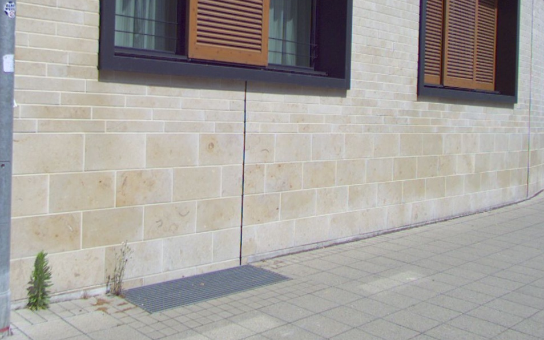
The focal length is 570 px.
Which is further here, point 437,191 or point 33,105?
point 437,191

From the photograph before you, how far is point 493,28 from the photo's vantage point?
9215 mm

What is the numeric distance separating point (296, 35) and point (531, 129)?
5.31 metres

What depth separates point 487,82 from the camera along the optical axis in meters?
9.22

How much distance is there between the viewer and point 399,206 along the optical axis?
6.98 meters

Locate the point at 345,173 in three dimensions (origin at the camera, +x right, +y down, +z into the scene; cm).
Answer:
(74, 2, 618)

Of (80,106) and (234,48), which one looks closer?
(80,106)

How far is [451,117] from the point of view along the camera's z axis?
7.83 meters

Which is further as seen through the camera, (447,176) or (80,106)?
(447,176)

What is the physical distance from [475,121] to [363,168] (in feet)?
9.00

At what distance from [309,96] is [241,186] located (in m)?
1.20

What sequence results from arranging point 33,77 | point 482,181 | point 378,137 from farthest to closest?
point 482,181 → point 378,137 → point 33,77

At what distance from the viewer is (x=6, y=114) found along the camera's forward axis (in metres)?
3.46

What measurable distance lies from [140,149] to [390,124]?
3.42 m

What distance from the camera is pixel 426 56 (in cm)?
771

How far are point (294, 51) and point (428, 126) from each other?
2.09 meters

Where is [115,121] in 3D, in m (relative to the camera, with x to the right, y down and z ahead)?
(-1.15, -0.34, 4.06)

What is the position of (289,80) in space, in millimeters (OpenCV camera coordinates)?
(150, -802, 5279)

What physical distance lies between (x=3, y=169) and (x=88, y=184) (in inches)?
27.0

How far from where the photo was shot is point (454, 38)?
812 centimetres

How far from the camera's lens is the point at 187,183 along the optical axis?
15.1 feet

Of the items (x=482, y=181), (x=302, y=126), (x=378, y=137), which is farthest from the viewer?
(x=482, y=181)

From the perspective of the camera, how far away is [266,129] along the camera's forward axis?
17.3ft
